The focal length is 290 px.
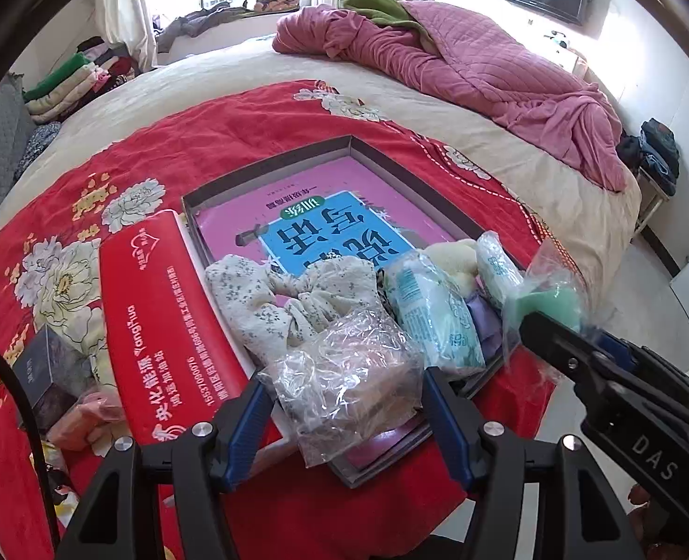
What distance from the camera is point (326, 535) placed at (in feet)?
0.433

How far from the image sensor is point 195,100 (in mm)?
543

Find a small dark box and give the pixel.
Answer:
[48,372]

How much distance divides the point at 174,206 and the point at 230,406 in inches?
11.92

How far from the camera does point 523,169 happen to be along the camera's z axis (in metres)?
0.395

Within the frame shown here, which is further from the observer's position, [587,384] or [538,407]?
[538,407]

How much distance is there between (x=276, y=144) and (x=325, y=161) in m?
0.097

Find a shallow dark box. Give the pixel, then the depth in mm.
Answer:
(403, 178), 306 mm

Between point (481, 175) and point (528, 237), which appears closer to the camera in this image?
point (528, 237)

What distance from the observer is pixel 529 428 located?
0.182m

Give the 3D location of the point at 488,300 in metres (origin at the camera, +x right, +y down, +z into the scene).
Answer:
(0.105, 0.014, 0.191)

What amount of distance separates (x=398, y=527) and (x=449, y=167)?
1.332 feet

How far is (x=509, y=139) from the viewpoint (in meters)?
0.469

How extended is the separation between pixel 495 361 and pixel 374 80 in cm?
75.1

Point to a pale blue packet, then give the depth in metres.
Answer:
[434, 308], 0.154 metres

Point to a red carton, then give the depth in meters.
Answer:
[161, 316], 0.128 meters

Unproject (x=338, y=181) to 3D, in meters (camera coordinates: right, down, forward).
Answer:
(-0.007, -0.115, 0.322)

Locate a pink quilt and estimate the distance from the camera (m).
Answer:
(469, 65), 0.545 m

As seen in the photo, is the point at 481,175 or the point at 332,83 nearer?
the point at 481,175

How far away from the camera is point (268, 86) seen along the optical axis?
1.713 feet

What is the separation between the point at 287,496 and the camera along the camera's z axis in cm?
14.4

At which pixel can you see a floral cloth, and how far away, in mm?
(277, 298), 149 mm

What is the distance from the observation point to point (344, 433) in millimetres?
86
